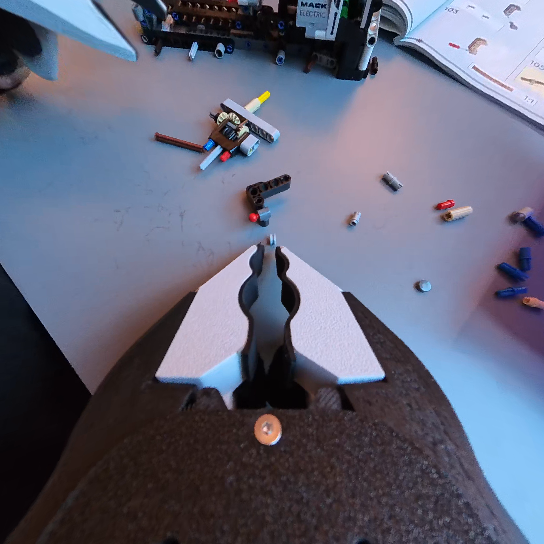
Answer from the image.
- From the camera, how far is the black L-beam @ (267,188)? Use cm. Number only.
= 15.7
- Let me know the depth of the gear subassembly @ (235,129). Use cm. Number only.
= 17.6
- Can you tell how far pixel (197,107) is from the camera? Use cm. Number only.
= 19.5
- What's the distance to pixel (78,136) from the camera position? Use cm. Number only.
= 18.5
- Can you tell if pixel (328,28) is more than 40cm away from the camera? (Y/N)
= N
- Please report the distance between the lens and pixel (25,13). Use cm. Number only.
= 11.4
